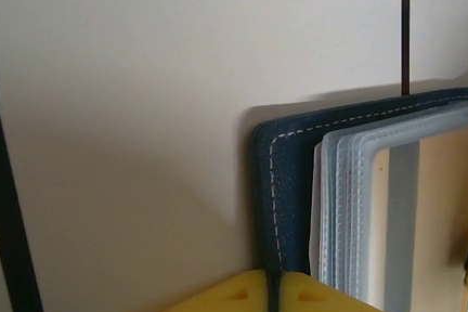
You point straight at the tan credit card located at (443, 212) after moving 46 millimetres to the right and 2 millimetres up.
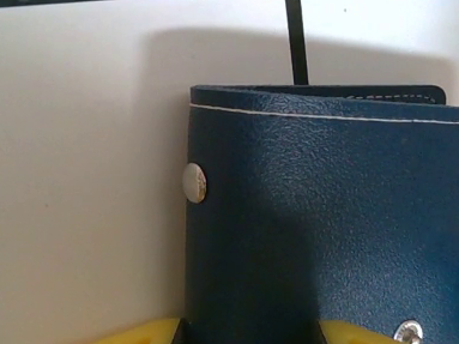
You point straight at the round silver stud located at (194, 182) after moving 10 millimetres to the left and 35 millimetres up.
